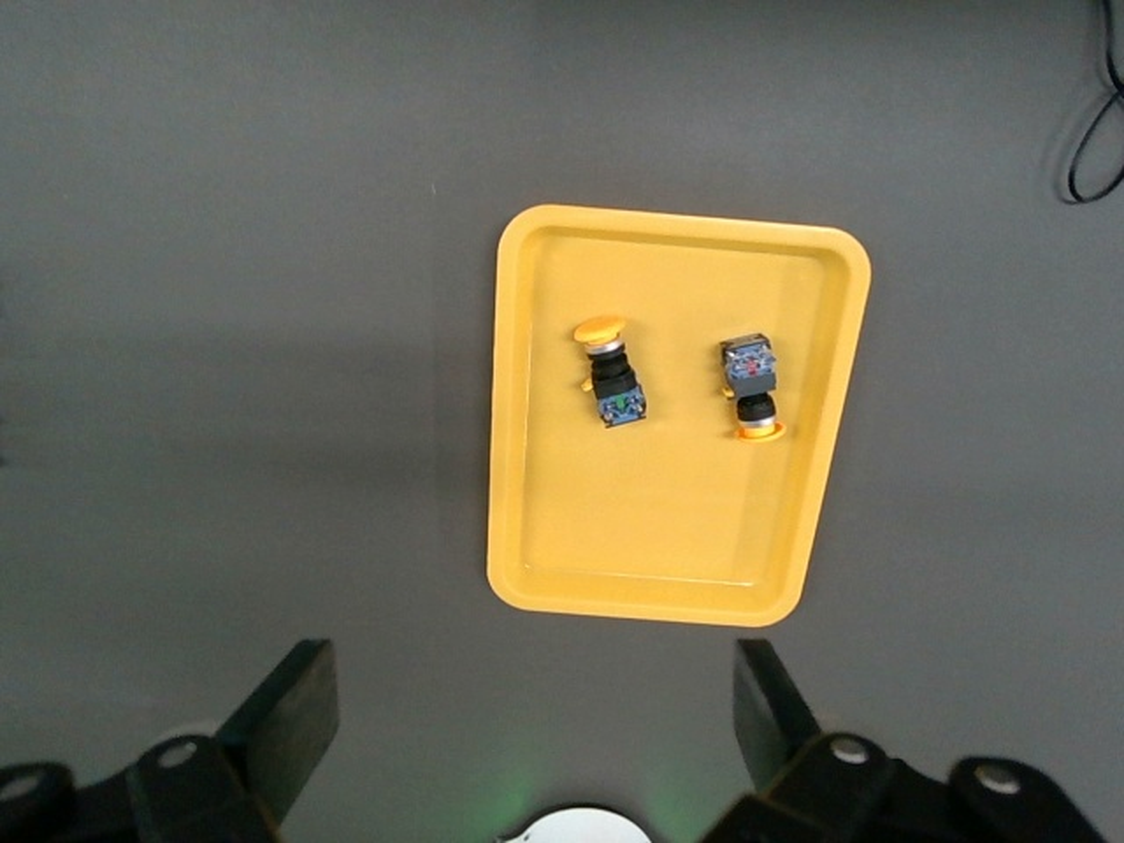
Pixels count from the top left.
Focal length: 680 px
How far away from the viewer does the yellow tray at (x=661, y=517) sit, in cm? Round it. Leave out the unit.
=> 58
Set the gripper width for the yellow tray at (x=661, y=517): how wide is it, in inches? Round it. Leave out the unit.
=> 10
